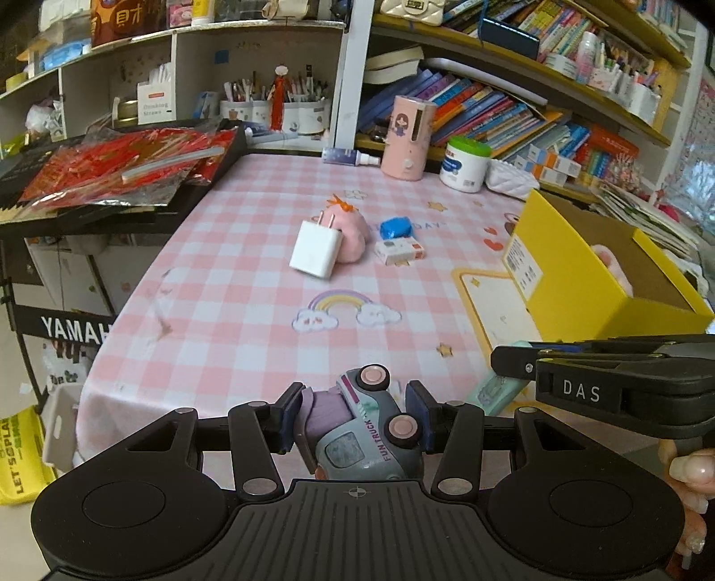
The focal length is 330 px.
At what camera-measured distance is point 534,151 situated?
0.691 m

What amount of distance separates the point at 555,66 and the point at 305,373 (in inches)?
31.86

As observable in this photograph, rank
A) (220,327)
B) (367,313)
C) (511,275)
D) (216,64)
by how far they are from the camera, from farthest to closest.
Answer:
(216,64) → (511,275) → (367,313) → (220,327)

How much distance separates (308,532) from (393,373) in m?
0.235

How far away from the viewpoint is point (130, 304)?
0.287 meters

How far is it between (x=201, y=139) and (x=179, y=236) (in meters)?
0.246

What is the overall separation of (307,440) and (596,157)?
42.95 inches

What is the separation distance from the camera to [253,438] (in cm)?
8.0

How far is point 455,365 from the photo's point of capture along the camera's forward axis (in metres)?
0.294

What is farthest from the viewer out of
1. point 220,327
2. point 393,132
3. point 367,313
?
point 393,132

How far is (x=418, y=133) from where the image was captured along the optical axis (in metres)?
0.552

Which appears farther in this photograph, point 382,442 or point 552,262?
point 552,262

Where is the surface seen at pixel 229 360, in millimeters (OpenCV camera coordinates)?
(-109, 43, 263)

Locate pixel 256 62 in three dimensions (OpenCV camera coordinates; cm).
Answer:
(-28.7, -68.8, 71.5)

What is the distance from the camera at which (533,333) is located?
1.125 feet

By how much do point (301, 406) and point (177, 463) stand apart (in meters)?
0.067

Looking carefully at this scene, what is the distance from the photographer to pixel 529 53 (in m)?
0.523

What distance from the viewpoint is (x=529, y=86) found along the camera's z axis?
2.113ft

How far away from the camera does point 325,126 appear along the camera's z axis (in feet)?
2.511

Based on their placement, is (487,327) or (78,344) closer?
(487,327)

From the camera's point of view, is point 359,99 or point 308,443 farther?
point 359,99

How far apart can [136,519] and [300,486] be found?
0.113 feet

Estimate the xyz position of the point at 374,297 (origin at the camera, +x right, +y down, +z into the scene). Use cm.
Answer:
(1.6, -1.1, 34.6)
